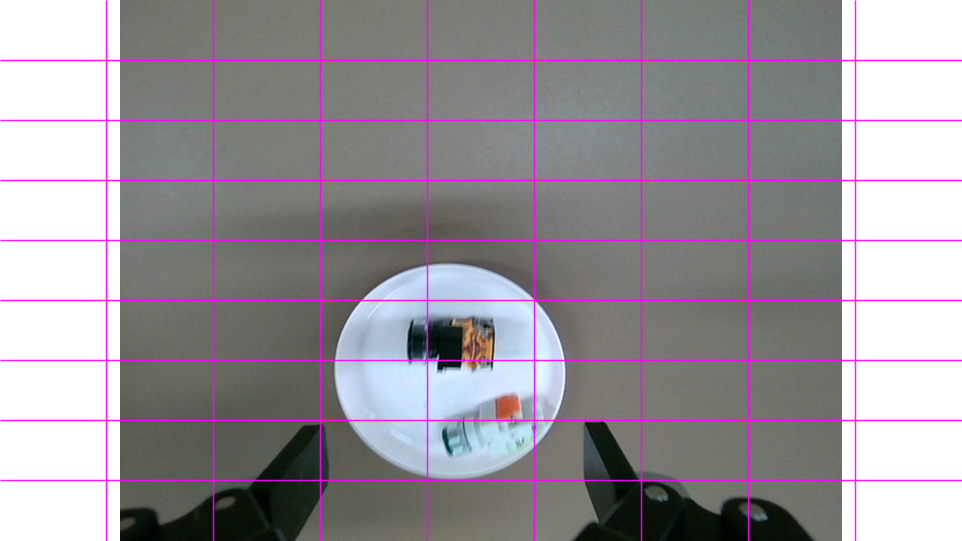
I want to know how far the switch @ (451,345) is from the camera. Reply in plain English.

The switch @ (451,345) lies at roughly 33.4 centimeters from the camera.

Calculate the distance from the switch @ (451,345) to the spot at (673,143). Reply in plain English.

Straight-line distance, the switch @ (451,345) to the spot at (673,143): 23.0 centimeters.

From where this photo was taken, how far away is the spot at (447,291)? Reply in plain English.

The scene depth at the spot at (447,291) is 35.2 centimeters.

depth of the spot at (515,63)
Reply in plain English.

The range from the camera to the spot at (515,63) is 32.0 centimeters.

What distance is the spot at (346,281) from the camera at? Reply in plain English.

The spot at (346,281) appears at a camera distance of 35.6 centimeters.

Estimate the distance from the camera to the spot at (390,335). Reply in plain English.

From the viewpoint of this photo, the spot at (390,335) is 36.0 centimeters away.

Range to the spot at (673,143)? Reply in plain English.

The scene depth at the spot at (673,143) is 33.2 centimeters.

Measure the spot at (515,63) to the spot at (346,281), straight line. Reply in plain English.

As the crow flies, the spot at (515,63) to the spot at (346,281) is 21.3 centimeters.

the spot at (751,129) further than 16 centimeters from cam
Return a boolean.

true

